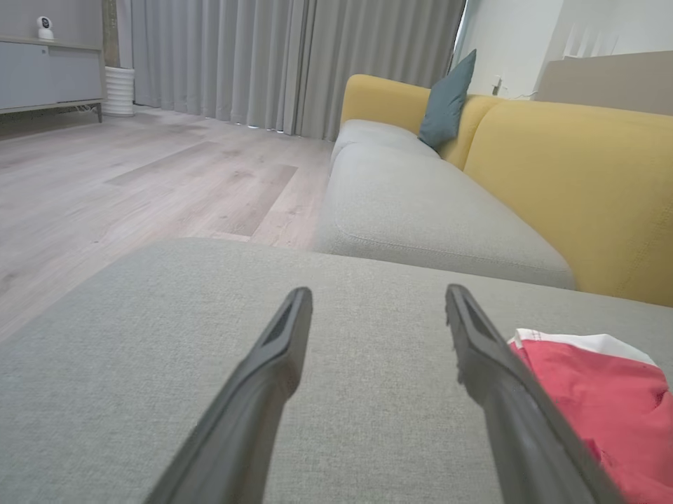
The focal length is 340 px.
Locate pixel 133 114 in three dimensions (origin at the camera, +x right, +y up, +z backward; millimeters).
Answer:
(-1710, 1167, -3112)

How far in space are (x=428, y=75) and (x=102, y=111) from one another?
9.379 feet

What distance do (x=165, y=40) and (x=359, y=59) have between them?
179.6cm

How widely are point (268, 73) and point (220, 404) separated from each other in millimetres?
3851

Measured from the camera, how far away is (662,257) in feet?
1.887

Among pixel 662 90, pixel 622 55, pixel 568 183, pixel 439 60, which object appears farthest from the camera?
pixel 439 60

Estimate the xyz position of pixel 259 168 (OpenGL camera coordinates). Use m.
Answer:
(-0.479, 0.525, -2.246)

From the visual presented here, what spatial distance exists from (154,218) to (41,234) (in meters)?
0.330

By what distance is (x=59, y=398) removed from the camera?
0.787ft

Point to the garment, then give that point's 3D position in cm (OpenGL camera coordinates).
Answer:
(603, 397), at (19.1, -10.5, -21.8)

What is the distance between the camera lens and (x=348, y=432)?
0.230 metres

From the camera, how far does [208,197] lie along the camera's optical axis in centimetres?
164.8

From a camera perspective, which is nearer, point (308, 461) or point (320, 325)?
point (308, 461)

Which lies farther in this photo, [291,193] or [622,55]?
[291,193]

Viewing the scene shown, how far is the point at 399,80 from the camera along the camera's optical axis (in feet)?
11.223

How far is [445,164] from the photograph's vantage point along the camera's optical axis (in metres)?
1.455

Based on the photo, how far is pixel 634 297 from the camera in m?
0.616

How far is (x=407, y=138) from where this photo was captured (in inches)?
78.64
